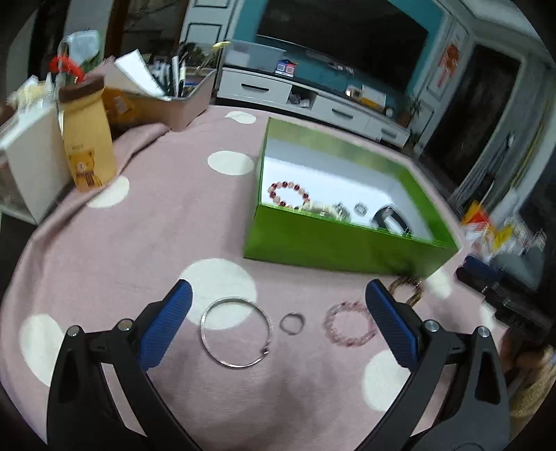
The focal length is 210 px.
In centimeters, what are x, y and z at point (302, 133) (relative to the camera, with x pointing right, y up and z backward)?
(3.8, 13.6, -31.5)

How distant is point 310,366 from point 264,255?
0.11m

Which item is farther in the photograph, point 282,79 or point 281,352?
point 282,79

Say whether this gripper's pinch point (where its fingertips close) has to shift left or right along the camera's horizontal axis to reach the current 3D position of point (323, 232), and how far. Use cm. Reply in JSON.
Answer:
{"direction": "right", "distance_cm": 3.9}

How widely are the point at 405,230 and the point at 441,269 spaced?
0.369 ft

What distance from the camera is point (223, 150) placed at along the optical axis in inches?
13.04

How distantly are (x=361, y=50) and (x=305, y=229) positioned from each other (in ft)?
7.37

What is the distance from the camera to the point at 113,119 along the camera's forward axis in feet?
0.81

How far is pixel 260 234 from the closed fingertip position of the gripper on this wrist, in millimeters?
58

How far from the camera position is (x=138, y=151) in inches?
10.70

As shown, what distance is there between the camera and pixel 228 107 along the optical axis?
1.546ft

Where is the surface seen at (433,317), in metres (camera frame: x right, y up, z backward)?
(0.212, -0.133, -0.211)

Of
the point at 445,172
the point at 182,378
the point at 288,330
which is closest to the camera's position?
the point at 182,378

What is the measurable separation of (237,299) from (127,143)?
0.28 meters

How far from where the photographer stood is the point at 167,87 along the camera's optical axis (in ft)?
1.01

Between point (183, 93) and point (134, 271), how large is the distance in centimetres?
33.3

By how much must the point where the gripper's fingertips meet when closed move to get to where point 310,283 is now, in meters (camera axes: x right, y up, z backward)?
(0.033, -0.029, -0.077)

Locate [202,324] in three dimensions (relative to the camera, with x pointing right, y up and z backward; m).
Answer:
(-0.060, -0.084, -0.148)

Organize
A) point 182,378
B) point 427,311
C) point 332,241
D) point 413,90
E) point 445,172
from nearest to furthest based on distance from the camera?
point 182,378
point 332,241
point 427,311
point 413,90
point 445,172

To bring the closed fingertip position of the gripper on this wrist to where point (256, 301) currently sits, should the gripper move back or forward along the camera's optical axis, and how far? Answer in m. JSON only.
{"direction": "forward", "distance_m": 0.048}

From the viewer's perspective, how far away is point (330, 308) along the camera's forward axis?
0.19 meters

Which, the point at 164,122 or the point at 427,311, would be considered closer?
the point at 427,311

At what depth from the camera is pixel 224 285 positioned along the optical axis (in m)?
0.18

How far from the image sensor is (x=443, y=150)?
2158 millimetres

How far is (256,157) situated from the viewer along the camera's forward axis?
0.34m

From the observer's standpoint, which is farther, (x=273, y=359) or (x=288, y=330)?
(x=288, y=330)

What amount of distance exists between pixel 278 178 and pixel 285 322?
8.20 inches
